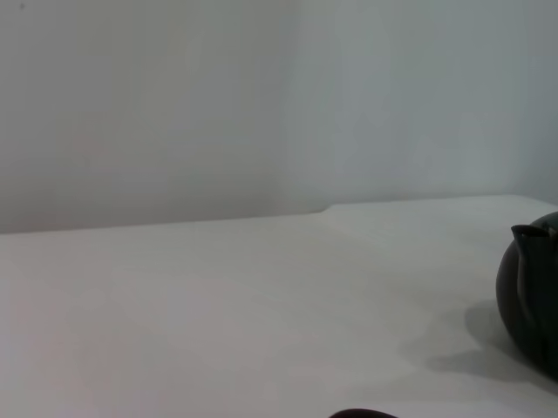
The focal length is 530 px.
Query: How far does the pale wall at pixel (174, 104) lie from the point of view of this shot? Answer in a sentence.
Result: The distance between the lens and the pale wall at pixel (174, 104) is 49.0cm.
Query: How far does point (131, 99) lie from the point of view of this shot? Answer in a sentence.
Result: The distance between the lens and point (131, 99) is 47.3cm.
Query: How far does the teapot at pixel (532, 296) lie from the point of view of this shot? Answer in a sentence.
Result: The distance between the lens and the teapot at pixel (532, 296) is 31.2cm.
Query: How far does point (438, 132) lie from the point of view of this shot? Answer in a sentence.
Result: The distance between the lens and point (438, 132) is 61.3cm.
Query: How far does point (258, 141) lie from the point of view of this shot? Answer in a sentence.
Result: The distance between the lens and point (258, 141) is 53.5cm.
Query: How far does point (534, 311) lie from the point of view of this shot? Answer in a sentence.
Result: The distance between the lens and point (534, 311) is 31.4cm.
